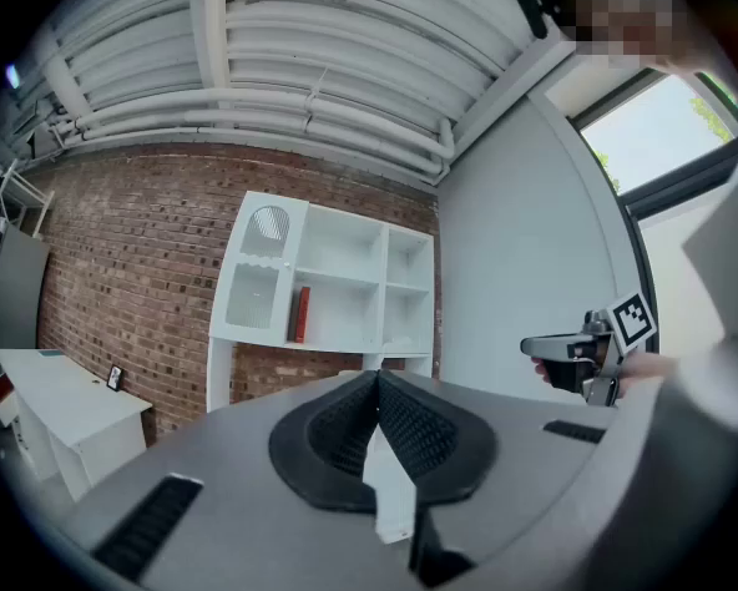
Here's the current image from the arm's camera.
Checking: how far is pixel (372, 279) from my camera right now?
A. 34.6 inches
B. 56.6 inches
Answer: A
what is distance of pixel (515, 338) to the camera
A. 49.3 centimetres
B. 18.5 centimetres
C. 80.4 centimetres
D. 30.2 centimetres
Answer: C
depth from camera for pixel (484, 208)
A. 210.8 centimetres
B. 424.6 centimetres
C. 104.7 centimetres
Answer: C
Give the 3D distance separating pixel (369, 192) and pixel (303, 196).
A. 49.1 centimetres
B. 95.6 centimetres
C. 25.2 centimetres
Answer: A
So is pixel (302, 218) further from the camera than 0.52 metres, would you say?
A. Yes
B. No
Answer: A
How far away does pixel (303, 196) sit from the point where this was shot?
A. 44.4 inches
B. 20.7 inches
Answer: A
